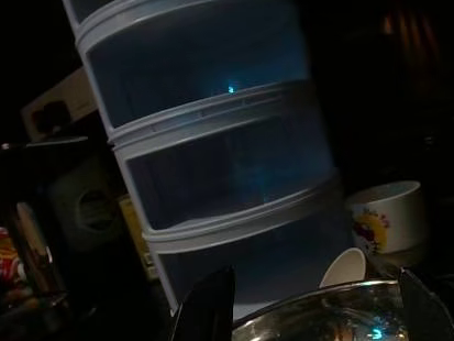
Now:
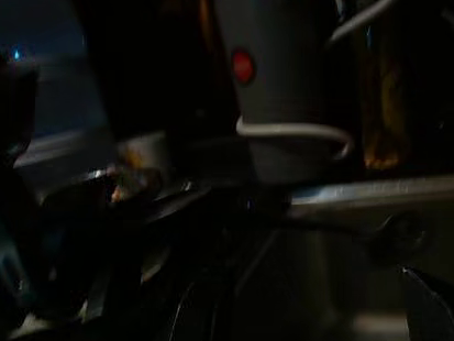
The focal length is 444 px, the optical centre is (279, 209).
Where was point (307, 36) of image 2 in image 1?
out of view
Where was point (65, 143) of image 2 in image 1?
[284, 210]
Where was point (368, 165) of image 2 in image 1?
out of view
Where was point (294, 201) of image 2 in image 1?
out of view
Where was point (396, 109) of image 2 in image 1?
out of view
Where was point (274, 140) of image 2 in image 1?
out of view
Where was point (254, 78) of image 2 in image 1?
out of view
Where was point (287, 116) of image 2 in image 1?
out of view
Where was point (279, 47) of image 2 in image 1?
out of view
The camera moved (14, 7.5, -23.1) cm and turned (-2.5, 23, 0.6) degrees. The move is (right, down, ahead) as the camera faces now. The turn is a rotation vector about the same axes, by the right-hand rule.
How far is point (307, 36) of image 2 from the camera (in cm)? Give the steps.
In image 1: out of view, so can't triangulate
Depth by eye: about 54.9 cm
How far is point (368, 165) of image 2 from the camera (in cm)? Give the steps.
In image 1: out of view, so can't triangulate
Depth by eye: about 60.9 cm
